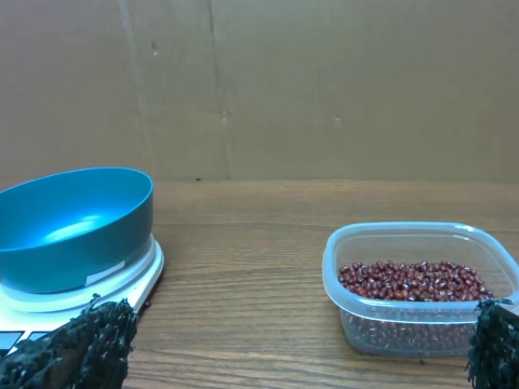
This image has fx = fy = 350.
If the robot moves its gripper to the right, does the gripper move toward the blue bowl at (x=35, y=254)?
Nope.
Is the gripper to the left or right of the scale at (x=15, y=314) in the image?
Right.
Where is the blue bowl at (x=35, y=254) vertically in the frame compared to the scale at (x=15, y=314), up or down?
Up.
